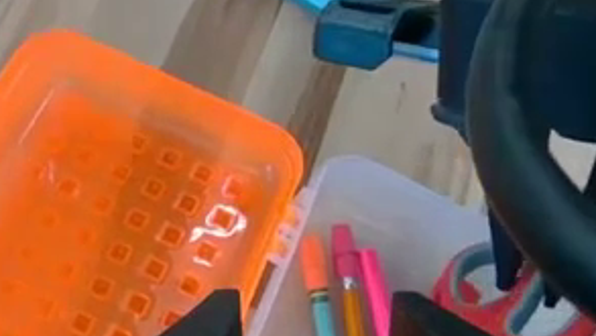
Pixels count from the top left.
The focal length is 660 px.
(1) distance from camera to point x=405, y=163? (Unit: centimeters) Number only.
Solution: 34.5
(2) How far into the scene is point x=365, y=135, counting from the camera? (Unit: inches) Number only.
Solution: 13.6
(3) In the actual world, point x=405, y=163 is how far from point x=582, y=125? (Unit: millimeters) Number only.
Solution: 181
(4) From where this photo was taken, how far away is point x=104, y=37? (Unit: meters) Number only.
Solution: 0.333
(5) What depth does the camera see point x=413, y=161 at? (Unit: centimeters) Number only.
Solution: 34.7
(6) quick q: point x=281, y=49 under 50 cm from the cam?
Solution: Yep
